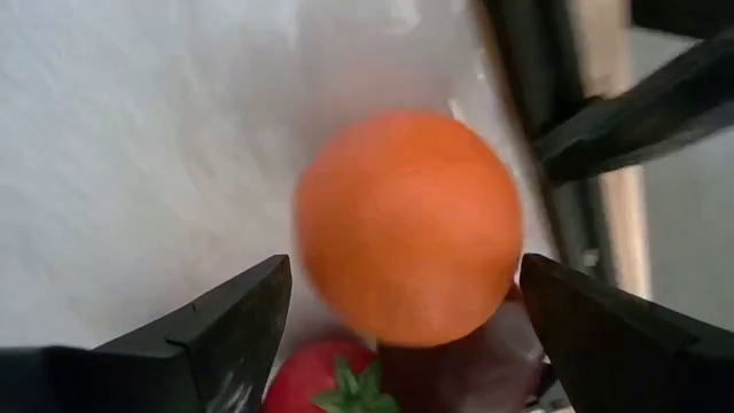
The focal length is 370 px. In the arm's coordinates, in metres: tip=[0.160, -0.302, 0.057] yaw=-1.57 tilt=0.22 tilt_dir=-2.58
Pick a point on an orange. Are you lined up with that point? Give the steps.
Orange: pixel (408, 224)
Going straight down, the gripper lands at: (407, 271)
Error right in the picture ≈ -0.001 m
Error up in the picture ≈ 0.020 m
Picture right, in the arm's axes = (cos(yaw), sin(yaw)) = (cos(-1.57), sin(-1.57)) = (0.001, -1.000)
Picture up, in the arm's axes = (-sin(yaw), cos(yaw)) = (1.000, 0.001)
Move = error right × picture right + error up × picture up = -0.001 × (0.001, -1.000) + 0.020 × (1.000, 0.001) = (0.020, 0.001) m
Target = tip + move = (0.160, -0.302) + (0.020, 0.001) = (0.180, -0.301) m
Length of the move = √(0.020² + 0.001²) = 0.02002 m
Lined up (within 0.02 m)? 0.02002 ≥ 0.02, so no
